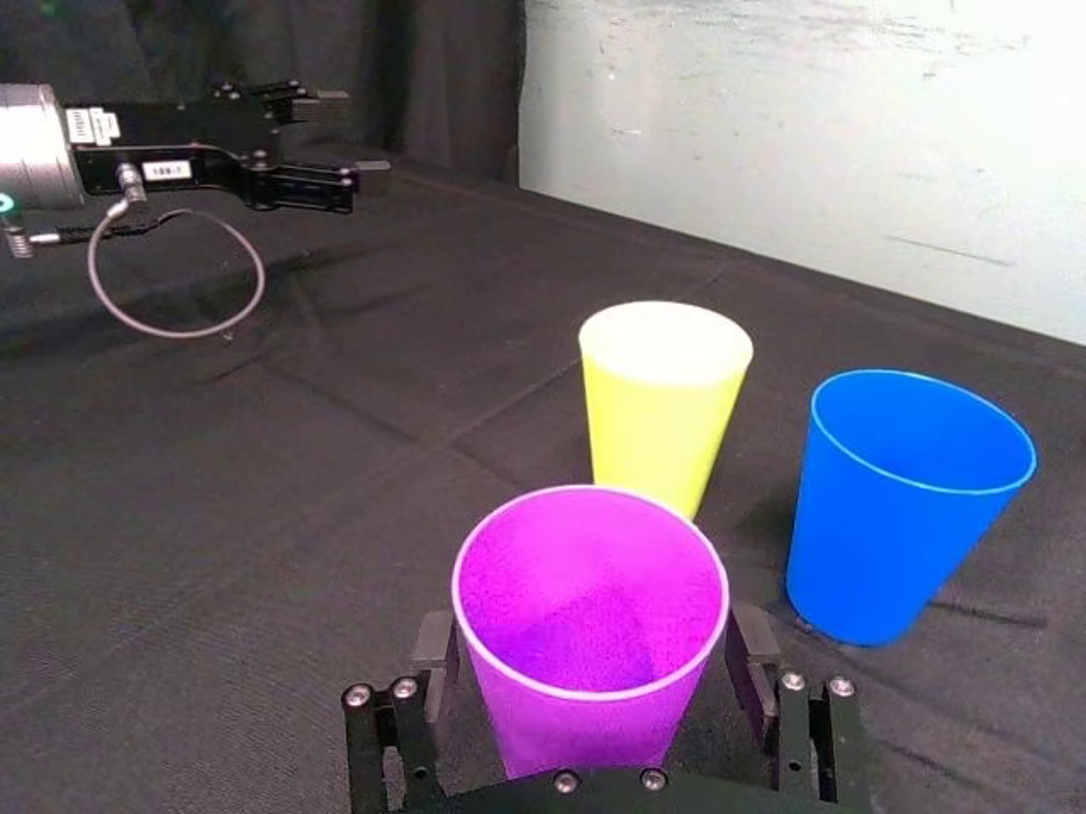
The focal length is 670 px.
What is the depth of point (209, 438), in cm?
33.1
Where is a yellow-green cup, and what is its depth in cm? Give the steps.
Position in the image: (662, 399)
Edges: (582, 373), (726, 424)
Size in pixels = sqrt((726 - 582)^2 + (424 - 373)^2) = 153 px
True size ≈ 5.5 cm
Distance from the camera = focal length * true size / size in pixels = 670 * 5.5 / 153 = 24.1 cm
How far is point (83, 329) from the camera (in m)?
0.423
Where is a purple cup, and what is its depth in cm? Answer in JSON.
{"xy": [593, 630], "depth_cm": 20.5}
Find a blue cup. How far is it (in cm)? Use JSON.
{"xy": [908, 499], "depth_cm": 18.3}
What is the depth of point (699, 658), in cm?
15.0
